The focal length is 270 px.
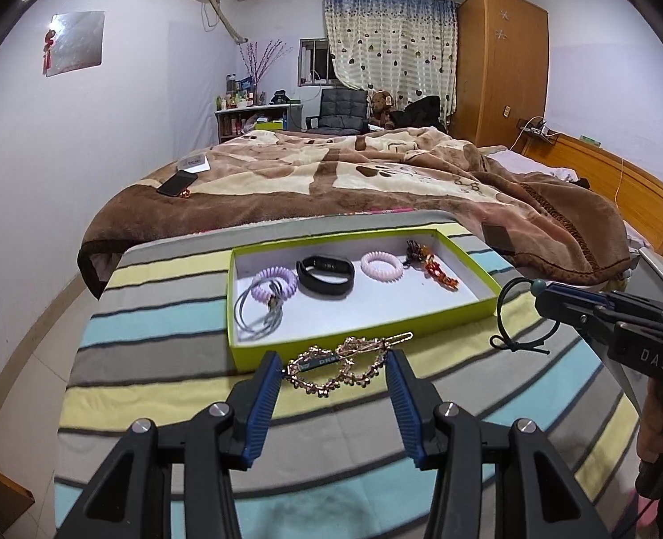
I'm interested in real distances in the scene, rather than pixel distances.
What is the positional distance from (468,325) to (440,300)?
0.147 feet

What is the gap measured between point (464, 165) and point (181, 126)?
1980mm

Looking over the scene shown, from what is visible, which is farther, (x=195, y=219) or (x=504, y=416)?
(x=195, y=219)

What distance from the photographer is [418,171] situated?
0.988 meters

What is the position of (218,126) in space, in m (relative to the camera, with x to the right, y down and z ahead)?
(-1.073, -1.383, 2.203)

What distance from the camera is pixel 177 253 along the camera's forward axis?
354mm

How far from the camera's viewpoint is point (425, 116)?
2067 mm

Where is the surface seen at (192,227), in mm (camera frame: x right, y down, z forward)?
(-326, -101, 579)

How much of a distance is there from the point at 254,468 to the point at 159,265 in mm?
300

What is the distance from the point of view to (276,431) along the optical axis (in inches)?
6.57

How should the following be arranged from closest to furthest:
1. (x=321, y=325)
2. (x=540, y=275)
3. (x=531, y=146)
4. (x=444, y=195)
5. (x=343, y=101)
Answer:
(x=321, y=325) → (x=540, y=275) → (x=444, y=195) → (x=531, y=146) → (x=343, y=101)

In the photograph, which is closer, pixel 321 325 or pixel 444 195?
pixel 321 325

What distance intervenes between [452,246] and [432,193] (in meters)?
0.501

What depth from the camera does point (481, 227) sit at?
2.165 ft

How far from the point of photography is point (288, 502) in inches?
4.88

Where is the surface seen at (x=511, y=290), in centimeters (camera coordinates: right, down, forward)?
(23.9, 2.4, 30.5)

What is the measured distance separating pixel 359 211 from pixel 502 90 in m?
1.751

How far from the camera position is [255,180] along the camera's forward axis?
0.795 metres

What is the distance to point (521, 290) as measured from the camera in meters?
0.303

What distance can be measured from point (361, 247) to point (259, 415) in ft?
0.944

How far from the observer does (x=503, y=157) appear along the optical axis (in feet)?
4.493

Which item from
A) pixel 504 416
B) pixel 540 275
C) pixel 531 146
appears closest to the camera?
pixel 504 416

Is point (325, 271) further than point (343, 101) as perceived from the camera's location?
No
